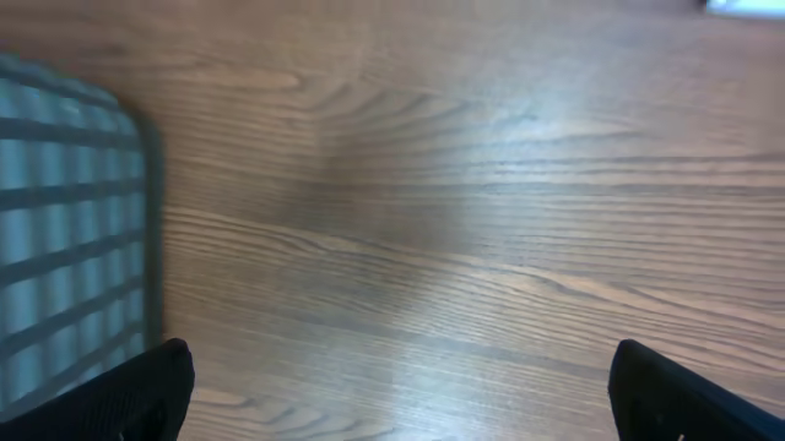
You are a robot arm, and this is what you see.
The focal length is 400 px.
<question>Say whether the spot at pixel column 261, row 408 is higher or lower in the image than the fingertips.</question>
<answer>Lower.</answer>
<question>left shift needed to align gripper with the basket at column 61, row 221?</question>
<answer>Yes.</answer>
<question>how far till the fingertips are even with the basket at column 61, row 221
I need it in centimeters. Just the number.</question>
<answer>12.8</answer>
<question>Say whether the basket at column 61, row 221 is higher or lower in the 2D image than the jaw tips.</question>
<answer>Higher.</answer>
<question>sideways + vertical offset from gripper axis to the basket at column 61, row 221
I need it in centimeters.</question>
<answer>left 18.6, down 2.5</answer>
